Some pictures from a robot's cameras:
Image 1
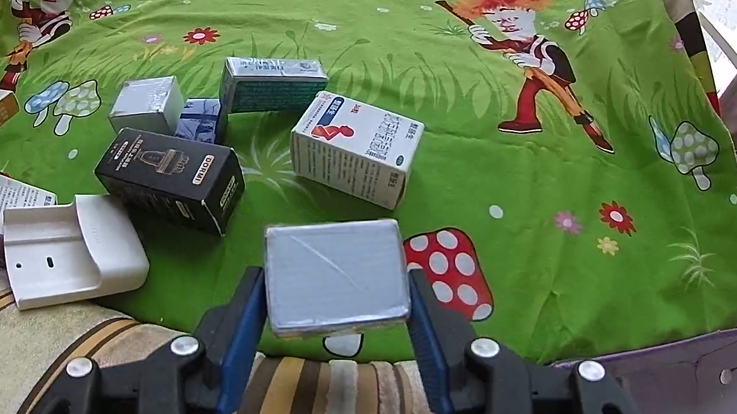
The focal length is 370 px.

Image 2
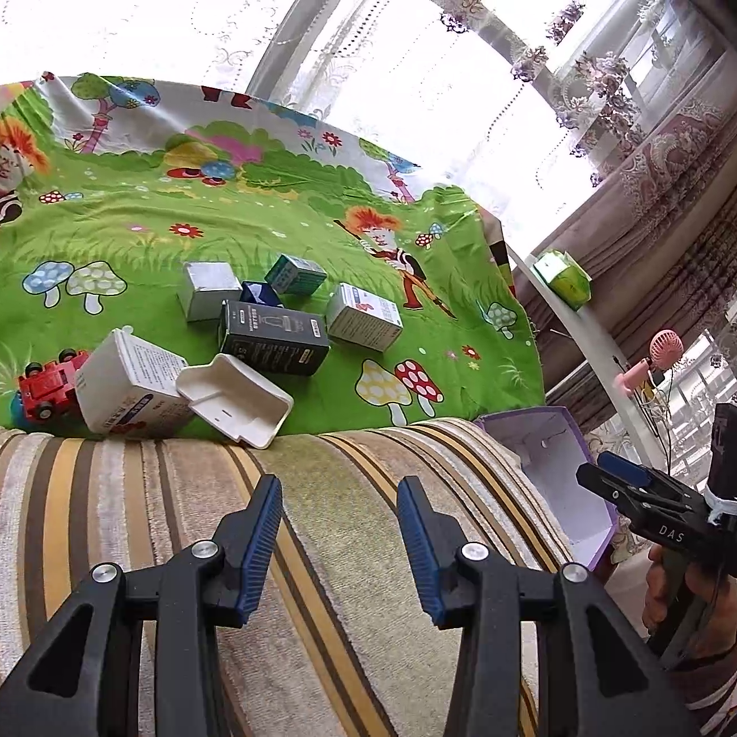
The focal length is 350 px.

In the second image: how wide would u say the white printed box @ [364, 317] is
54 millimetres
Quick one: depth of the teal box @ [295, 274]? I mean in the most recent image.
304 millimetres
